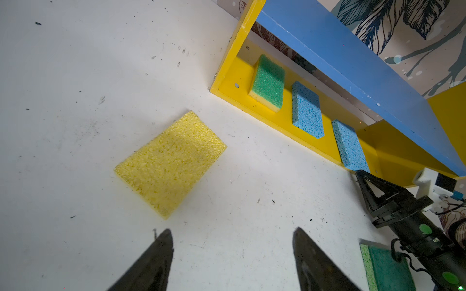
Sideways, where's the blue sponge at pixel (x=306, y=103) compared to the fingertips?
Answer:
176 mm right.
Distance from the jaw tips to the green sponge at pixel (x=267, y=86) along the approach axis?
Answer:
276 mm.
The green-topped foam sponge at pixel (x=389, y=274) sideways from the fingers: how far?
Answer:
287 mm right.
can u tell if the green sponge at pixel (x=267, y=86) is left or right of gripper
Answer:
Right.
Tell me how far the end effector's fingertips are from the pale sponge at pixel (x=162, y=171).
Answer:
129 mm.
